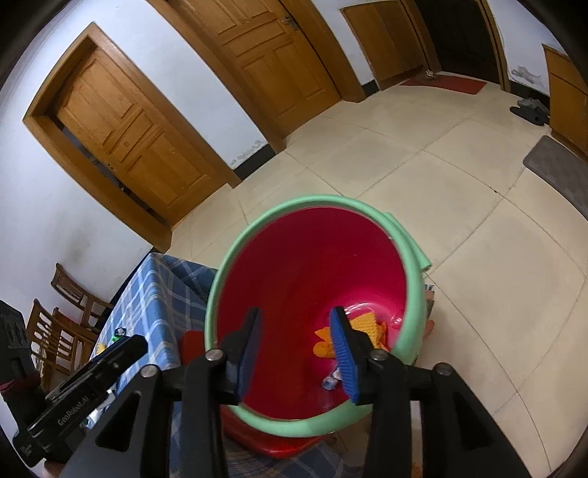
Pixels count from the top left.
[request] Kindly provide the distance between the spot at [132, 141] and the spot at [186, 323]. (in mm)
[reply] 1841 millimeters
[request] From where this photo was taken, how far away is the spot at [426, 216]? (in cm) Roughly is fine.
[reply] 74 centimeters
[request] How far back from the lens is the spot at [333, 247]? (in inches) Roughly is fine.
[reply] 12 inches
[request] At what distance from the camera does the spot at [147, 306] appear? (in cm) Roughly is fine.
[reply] 30 centimeters
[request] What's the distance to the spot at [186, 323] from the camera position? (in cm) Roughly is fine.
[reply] 37 centimeters
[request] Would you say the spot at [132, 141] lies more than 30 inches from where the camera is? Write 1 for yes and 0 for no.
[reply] 1
